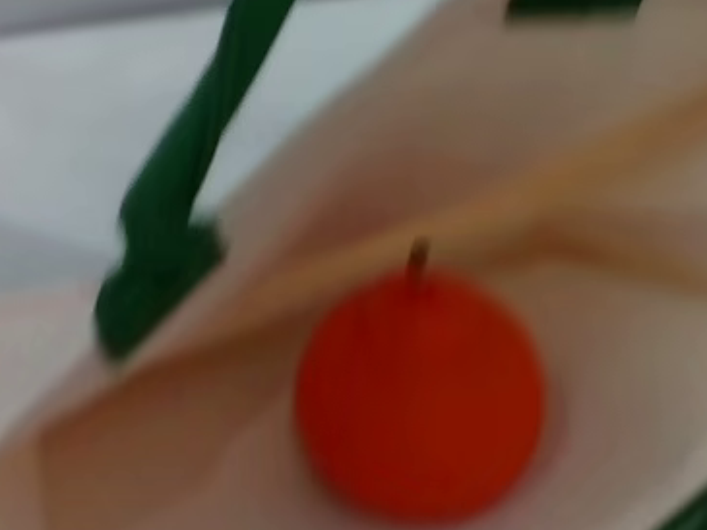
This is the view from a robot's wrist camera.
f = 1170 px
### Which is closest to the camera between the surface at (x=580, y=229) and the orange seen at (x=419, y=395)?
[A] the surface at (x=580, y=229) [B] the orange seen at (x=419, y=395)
[B]

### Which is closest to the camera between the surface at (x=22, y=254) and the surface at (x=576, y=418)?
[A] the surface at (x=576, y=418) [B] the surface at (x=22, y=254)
[A]

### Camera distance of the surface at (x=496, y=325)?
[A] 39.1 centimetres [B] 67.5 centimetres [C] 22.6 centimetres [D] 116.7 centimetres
[A]

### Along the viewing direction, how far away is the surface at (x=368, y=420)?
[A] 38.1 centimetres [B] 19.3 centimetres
[A]

